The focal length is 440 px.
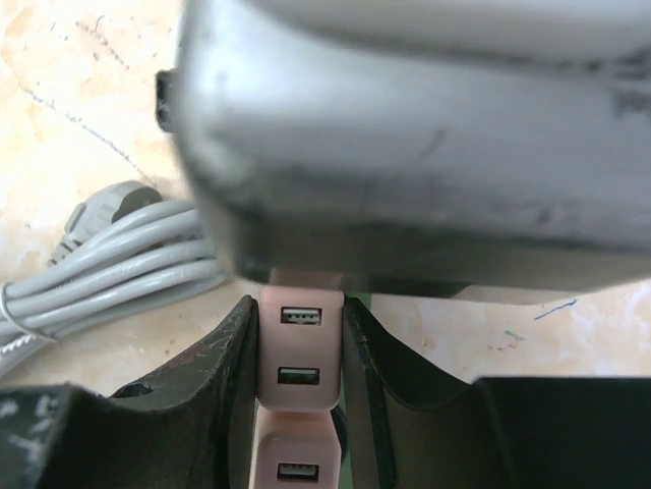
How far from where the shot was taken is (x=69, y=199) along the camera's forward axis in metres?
0.20

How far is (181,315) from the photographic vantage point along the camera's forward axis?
0.21 metres

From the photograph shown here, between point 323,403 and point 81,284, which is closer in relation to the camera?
point 323,403

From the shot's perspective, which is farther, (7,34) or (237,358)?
(7,34)

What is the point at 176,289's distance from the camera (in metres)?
0.19

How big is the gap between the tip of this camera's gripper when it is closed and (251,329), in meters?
0.03

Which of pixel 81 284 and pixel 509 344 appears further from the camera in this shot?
pixel 509 344

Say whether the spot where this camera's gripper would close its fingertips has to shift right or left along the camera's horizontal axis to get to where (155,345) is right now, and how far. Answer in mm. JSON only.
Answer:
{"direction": "left", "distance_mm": 74}

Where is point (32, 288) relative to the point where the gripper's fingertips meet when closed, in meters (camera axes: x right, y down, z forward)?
(-0.109, -0.004, 0.021)

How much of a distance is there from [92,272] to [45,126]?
82mm

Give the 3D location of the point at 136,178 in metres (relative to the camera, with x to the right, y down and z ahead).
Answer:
(-0.089, -0.031, 0.206)

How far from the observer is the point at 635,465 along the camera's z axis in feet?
0.10

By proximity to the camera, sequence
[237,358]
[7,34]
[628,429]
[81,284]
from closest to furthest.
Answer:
[628,429]
[237,358]
[81,284]
[7,34]

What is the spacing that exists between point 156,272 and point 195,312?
39mm

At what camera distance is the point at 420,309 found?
0.22m

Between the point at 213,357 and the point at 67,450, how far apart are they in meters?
0.06

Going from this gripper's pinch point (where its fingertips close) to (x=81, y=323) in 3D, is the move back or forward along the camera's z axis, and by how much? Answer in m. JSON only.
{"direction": "forward", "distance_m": 0.035}

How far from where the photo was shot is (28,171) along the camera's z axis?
0.20 m

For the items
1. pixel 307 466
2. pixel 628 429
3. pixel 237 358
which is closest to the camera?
pixel 628 429

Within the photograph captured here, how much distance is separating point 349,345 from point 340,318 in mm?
30

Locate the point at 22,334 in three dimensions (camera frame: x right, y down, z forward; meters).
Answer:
(-0.124, 0.037, 0.176)

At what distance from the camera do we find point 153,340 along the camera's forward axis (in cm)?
20.7

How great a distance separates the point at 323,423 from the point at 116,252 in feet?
0.34

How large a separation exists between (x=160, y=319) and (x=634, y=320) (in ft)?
0.79

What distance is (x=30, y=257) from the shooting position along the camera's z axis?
202 mm

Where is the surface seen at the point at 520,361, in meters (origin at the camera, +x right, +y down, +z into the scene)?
(0.099, 0.059, 0.223)

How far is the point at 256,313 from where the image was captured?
0.13 meters
